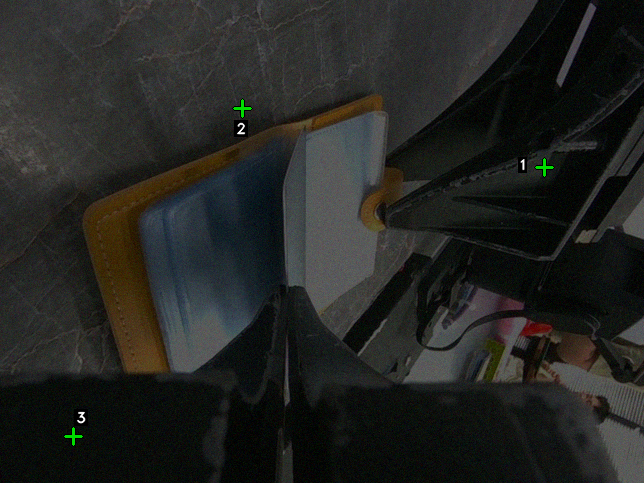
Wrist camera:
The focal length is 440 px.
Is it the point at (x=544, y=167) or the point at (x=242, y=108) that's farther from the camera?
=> The point at (x=544, y=167).
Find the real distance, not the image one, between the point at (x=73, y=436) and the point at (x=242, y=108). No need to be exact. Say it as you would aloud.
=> Fourteen centimetres.
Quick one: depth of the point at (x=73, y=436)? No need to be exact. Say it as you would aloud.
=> Three centimetres.
